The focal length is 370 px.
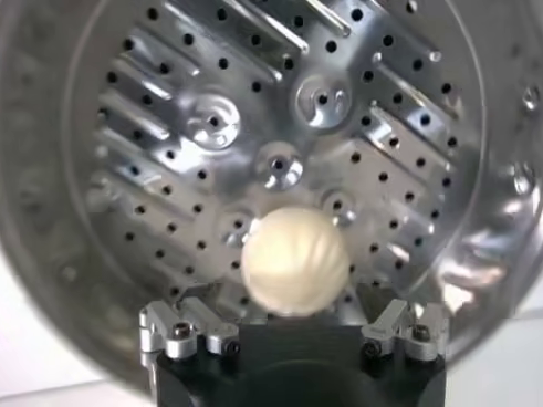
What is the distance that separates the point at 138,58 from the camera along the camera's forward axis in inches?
8.92

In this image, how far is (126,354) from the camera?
0.22m

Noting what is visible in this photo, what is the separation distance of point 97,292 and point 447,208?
9.70 inches

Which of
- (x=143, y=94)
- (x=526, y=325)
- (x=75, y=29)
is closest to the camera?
(x=75, y=29)

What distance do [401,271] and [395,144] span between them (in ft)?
0.32

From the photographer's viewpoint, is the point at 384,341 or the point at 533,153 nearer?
the point at 384,341

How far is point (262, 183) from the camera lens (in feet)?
0.84

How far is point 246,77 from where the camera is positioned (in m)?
0.23

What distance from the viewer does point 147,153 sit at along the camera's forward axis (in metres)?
0.25

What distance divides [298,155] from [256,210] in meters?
0.05

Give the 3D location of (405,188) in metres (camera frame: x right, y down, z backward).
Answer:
(0.094, -0.010, -0.258)

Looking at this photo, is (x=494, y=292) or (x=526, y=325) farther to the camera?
(x=526, y=325)

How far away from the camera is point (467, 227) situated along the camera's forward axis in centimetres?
25.8

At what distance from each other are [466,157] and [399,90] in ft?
0.22

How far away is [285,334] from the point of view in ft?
0.54

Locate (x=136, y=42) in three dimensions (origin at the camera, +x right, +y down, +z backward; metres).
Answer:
(-0.082, -0.098, -0.223)

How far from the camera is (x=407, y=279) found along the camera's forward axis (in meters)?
0.28

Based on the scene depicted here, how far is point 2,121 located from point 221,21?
13.0cm

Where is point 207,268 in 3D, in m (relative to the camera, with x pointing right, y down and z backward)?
(-0.048, 0.049, -0.277)

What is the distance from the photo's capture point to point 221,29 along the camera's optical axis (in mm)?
222

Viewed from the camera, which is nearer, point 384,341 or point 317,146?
point 384,341

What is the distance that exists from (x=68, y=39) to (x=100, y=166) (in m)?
0.08

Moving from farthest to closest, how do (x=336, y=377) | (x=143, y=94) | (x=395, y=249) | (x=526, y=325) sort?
(x=526, y=325), (x=395, y=249), (x=143, y=94), (x=336, y=377)
